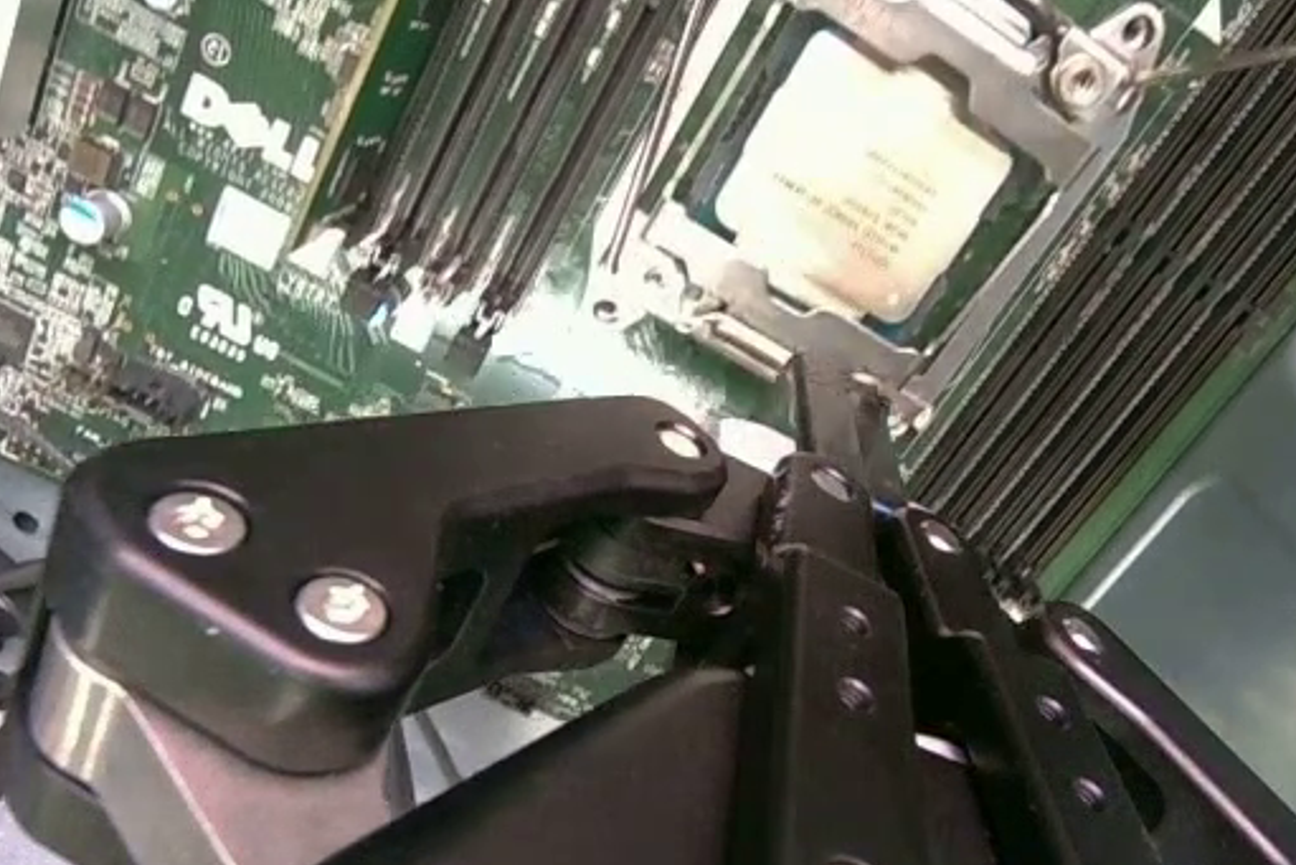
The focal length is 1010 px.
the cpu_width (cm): 4.5
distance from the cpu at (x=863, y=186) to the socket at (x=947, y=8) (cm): 3.3
